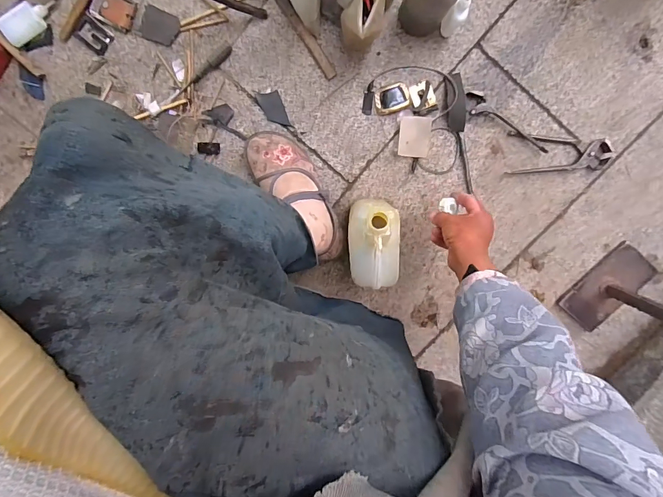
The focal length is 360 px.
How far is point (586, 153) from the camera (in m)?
0.59
